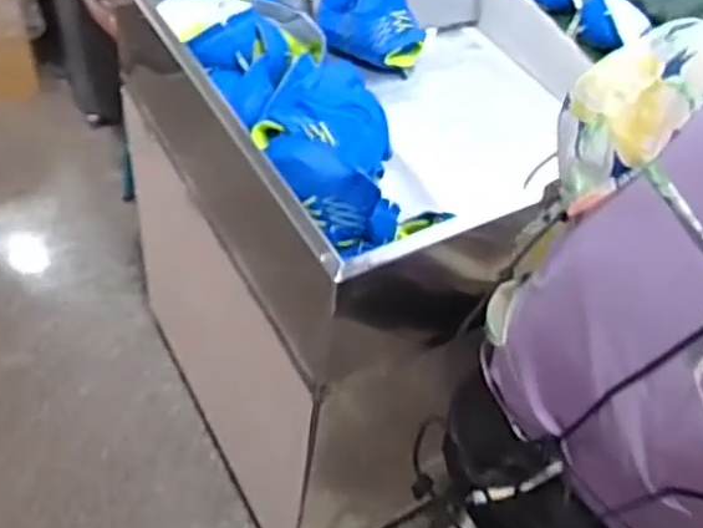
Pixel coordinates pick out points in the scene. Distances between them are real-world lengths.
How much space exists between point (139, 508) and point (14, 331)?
0.544 meters

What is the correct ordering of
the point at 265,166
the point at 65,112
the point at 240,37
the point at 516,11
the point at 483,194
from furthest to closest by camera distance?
the point at 65,112, the point at 483,194, the point at 516,11, the point at 240,37, the point at 265,166

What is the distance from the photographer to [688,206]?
1.874ft

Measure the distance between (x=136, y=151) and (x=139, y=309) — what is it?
505 millimetres

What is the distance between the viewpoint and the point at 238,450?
145.5cm

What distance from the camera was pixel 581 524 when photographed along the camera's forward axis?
74.5 centimetres

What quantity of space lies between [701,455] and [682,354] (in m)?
0.083

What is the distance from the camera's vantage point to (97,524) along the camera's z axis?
1442 mm

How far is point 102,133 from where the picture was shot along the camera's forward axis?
2.168 metres

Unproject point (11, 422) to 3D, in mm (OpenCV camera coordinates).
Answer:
(-723, 337, 1564)

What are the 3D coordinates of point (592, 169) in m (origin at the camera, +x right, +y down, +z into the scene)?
(0.206, -0.081, 0.633)

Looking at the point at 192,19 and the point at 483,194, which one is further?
the point at 483,194

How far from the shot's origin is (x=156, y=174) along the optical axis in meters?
1.352

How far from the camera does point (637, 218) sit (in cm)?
60.5

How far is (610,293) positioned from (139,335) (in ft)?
4.234

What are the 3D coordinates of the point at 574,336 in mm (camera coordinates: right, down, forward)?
(201, 65, 675)

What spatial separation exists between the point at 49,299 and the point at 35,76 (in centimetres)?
84.0

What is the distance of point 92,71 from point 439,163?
42.99 inches

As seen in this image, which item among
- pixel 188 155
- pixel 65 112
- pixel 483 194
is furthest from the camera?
pixel 65 112

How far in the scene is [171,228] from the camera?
1402 mm

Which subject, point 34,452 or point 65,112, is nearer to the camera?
point 34,452

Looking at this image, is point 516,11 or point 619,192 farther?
point 516,11

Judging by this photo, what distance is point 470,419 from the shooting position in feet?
2.842
